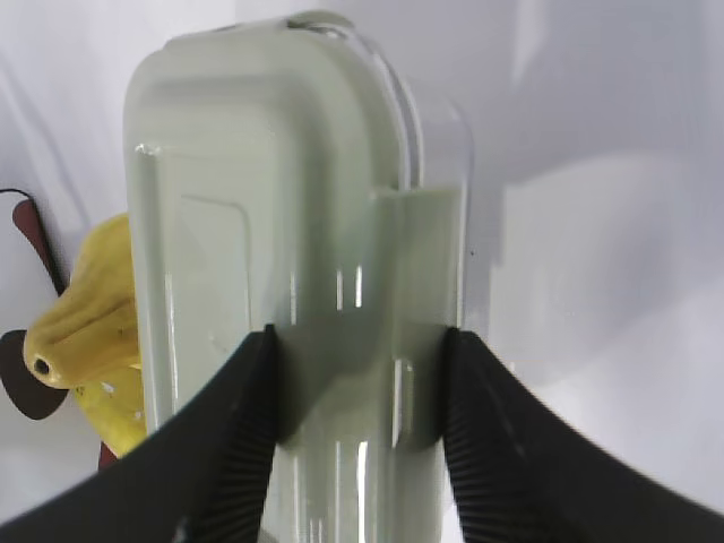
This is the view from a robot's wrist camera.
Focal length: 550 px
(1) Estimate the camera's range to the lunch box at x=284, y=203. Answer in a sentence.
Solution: In camera coordinates, the lunch box at x=284, y=203 has a depth of 100 millimeters.
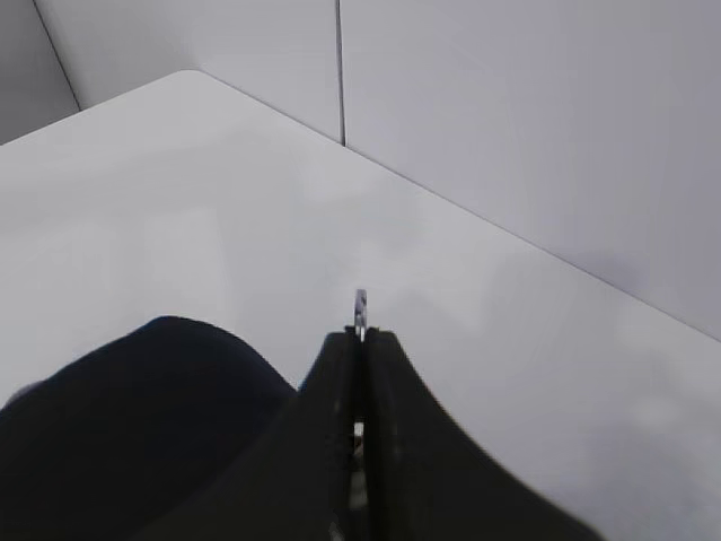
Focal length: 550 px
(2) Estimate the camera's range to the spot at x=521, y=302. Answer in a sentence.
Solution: In camera coordinates, the spot at x=521, y=302 has a depth of 414 millimeters.
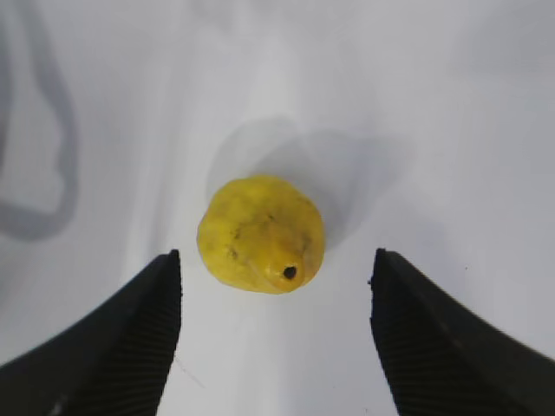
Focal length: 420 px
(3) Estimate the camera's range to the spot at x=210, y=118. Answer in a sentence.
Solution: In camera coordinates, the spot at x=210, y=118 has a depth of 285 millimeters.
